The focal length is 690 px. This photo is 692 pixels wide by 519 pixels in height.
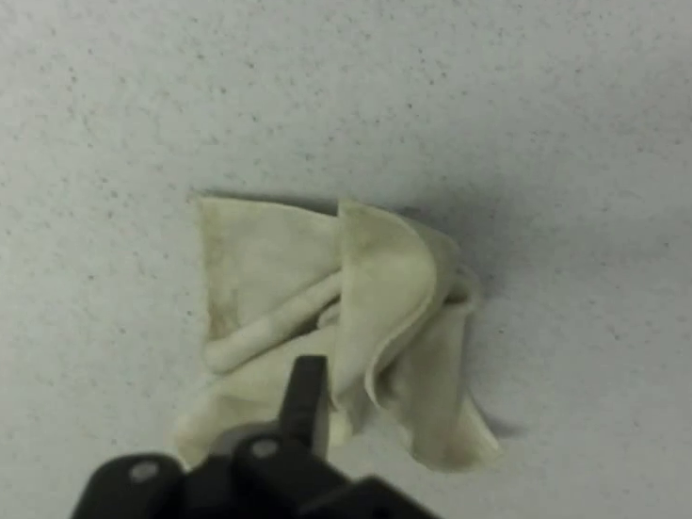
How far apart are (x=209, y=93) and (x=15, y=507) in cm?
27.5

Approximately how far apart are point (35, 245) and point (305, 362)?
243mm

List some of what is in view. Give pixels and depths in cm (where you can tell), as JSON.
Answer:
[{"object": "countertop", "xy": [54, 90], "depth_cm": 31.4}, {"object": "towel", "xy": [375, 299]}]

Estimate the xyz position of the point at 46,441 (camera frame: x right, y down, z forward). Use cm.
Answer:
(-16.9, 10.3, 39.6)

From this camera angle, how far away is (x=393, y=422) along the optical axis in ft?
1.37

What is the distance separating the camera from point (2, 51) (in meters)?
0.30

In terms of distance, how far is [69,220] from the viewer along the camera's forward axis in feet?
1.12

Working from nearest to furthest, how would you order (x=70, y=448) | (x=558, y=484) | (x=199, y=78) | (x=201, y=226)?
1. (x=199, y=78)
2. (x=201, y=226)
3. (x=70, y=448)
4. (x=558, y=484)

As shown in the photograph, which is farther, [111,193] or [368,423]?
[368,423]

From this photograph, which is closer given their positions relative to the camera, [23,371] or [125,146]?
[125,146]

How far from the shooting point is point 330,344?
38.5 centimetres

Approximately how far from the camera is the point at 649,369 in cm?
43.1

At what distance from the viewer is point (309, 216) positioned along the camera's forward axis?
13.78 inches

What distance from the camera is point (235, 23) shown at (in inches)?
12.27

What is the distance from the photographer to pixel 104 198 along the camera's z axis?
1.110 feet

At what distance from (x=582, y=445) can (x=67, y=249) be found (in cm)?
34.0

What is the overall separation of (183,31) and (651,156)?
244mm

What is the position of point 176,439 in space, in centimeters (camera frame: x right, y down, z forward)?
(-9.8, 10.5, 40.3)
